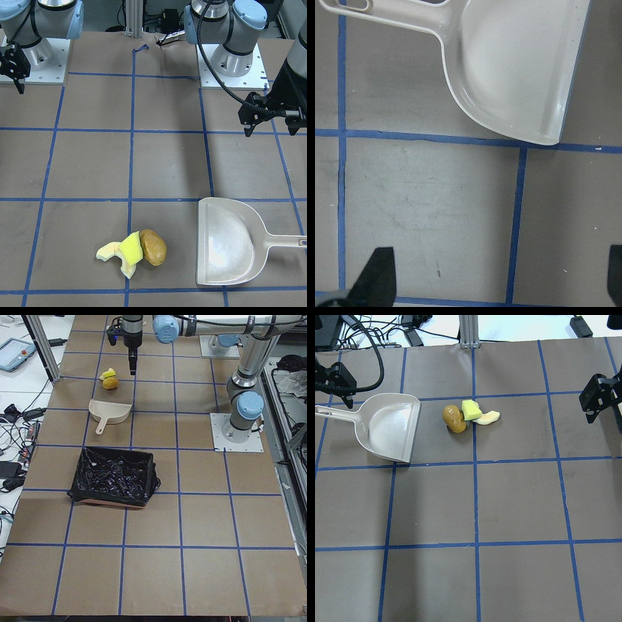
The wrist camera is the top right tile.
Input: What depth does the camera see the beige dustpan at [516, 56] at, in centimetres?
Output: Depth: 44.4 cm.
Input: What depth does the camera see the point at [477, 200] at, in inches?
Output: Approximately 18.9 in.
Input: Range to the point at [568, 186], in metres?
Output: Around 0.472 m.
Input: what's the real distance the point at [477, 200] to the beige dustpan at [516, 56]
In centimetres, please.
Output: approx 19.2 cm
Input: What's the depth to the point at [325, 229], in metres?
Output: It's roughly 0.494 m from the lens.
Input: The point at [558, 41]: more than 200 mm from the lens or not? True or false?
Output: True.
